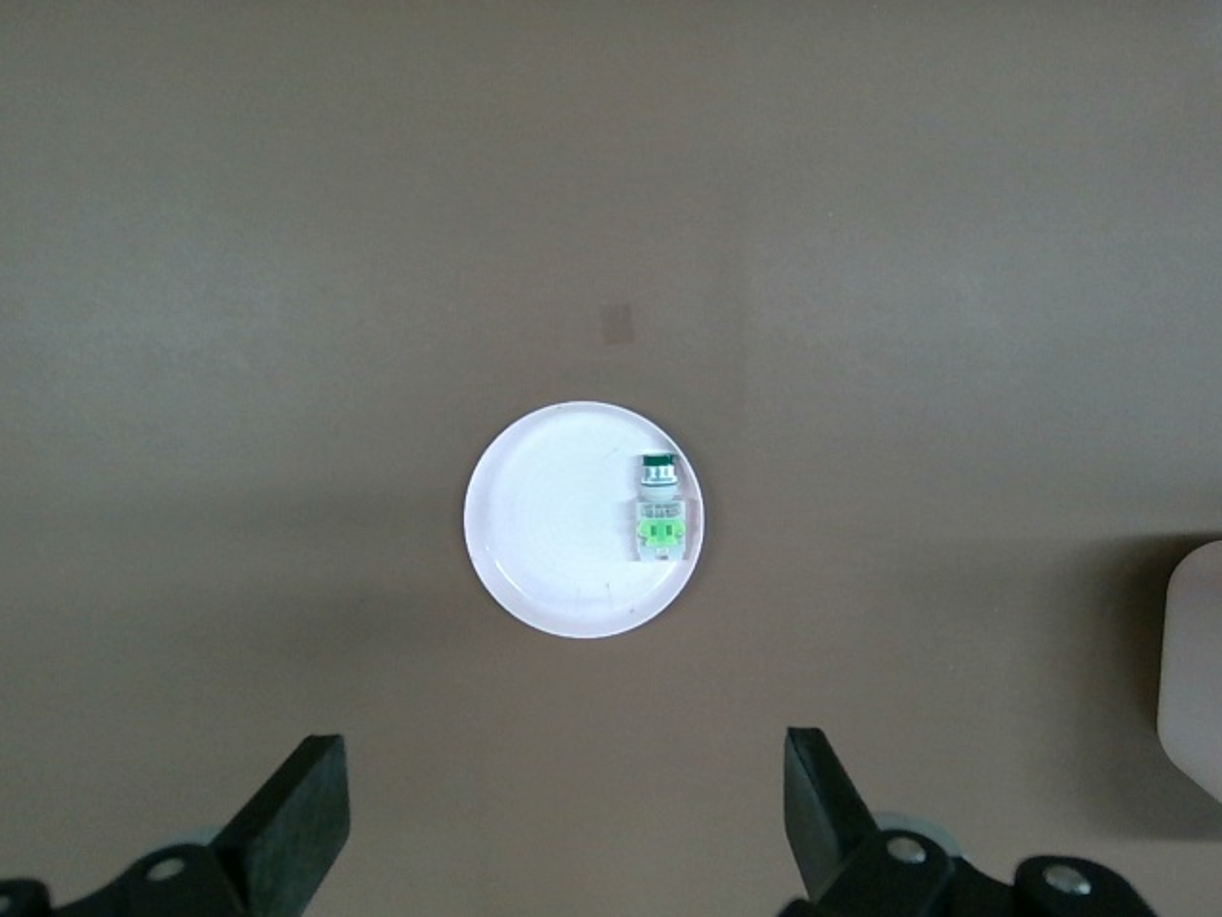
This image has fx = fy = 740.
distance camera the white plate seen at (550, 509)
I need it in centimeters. 58.2 centimetres
